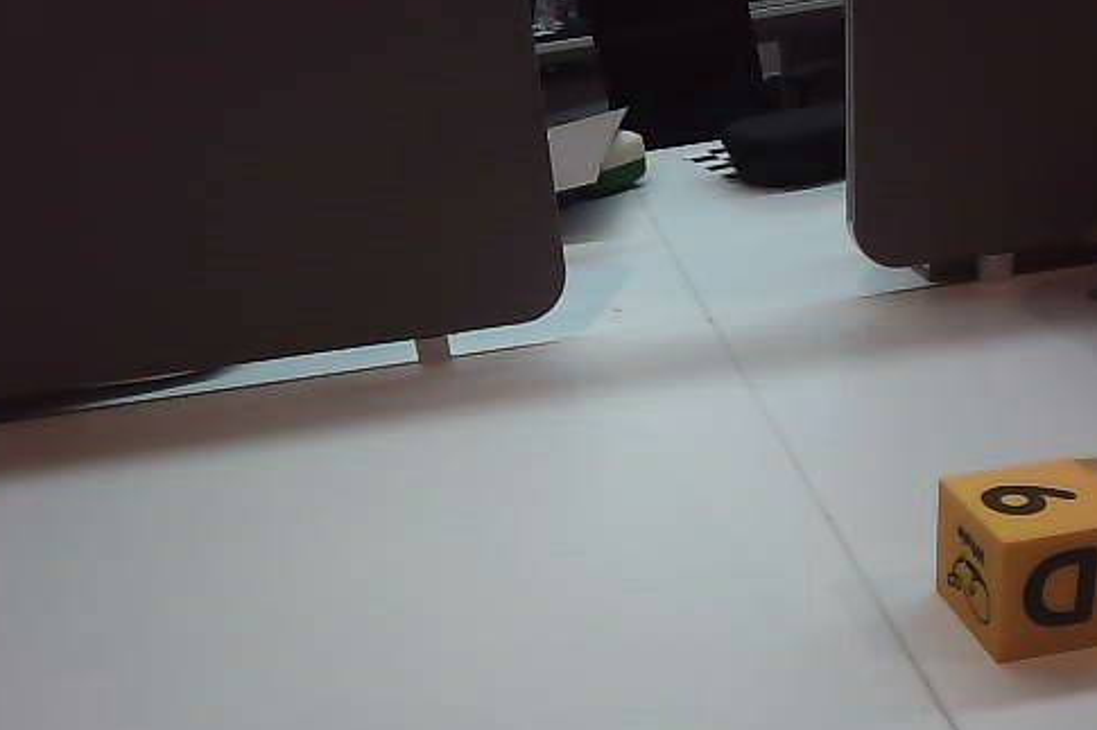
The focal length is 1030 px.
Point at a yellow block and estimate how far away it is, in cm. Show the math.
Location: (1043, 559)
Edges: (1029, 465), (1059, 655)
Apparent size = √((1059 - 1029)² + (655 - 465)²) = 192 px
Real size ≈ 7.1 cm
Depth = focal length × real size / apparent size = 1030 × 7.1 / 192 = 38.1 cm
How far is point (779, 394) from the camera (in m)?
0.613
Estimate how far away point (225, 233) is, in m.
0.683
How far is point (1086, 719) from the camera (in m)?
0.340
